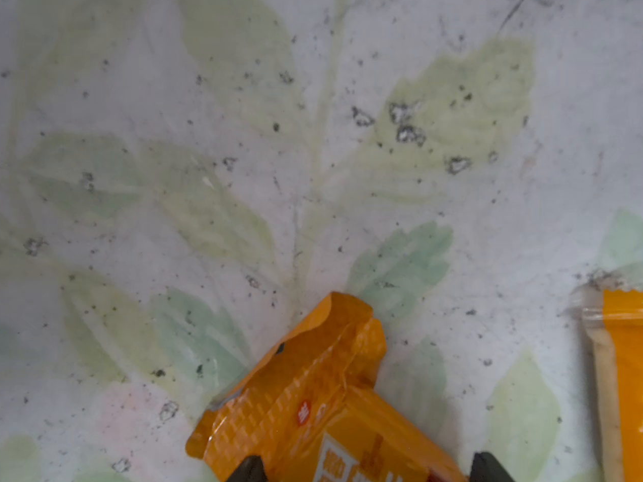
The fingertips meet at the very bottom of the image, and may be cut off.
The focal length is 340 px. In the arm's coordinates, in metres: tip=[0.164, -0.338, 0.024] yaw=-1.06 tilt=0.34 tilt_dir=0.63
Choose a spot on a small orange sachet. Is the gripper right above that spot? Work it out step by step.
Small orange sachet: at (356, 467)
Going straight down, the gripper lands at: (366, 479)
Error right in the image: about -0.002 m
Error up in the image: about 0.007 m
Image right, in the arm's axes = (cos(yaw), sin(yaw)) = (cos(-1.06), sin(-1.06)) = (0.489, -0.872)
Image up, in the arm's axes = (-sin(yaw), cos(yaw)) = (0.872, 0.489)
Move = error right * image right + error up * image up = -0.002 * (0.489, -0.872) + 0.007 * (0.872, 0.489) = (0.005, 0.005) m
Goal = tip + move = (0.164, -0.338) + (0.005, 0.005) = (0.169, -0.333) m
Length of the move = sqrt(0.005^2 + 0.005^2) = 0.007 m
Lined up (within 0.02 m)? 0.007 < 0.02, so yes
